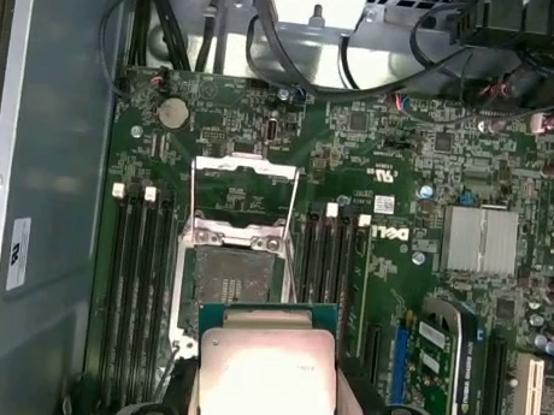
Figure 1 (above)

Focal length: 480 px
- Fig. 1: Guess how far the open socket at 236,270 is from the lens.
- 314mm
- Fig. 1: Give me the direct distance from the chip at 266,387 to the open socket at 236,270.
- 164mm
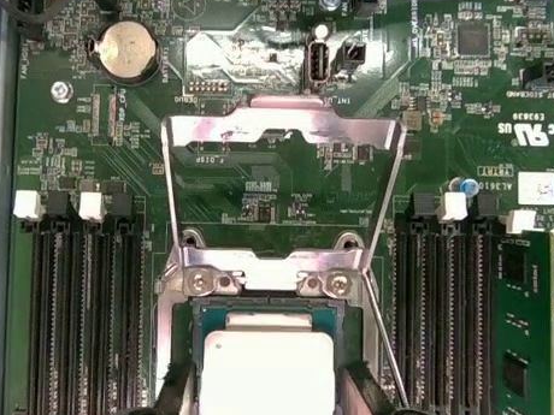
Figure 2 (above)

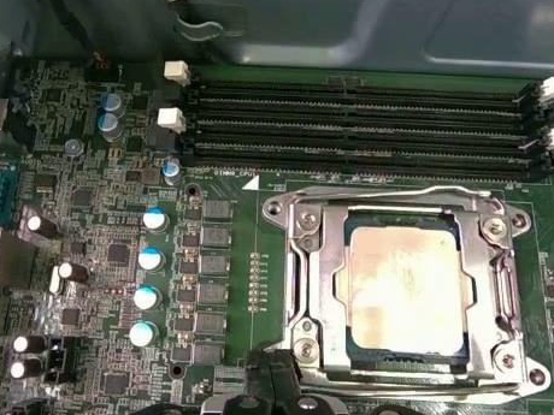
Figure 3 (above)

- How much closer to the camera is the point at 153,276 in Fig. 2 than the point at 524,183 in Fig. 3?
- 33mm
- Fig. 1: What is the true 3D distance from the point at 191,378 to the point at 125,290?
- 185mm
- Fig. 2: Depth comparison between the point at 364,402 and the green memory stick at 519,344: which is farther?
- The green memory stick at 519,344
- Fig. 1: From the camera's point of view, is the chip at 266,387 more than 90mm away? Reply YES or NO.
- YES
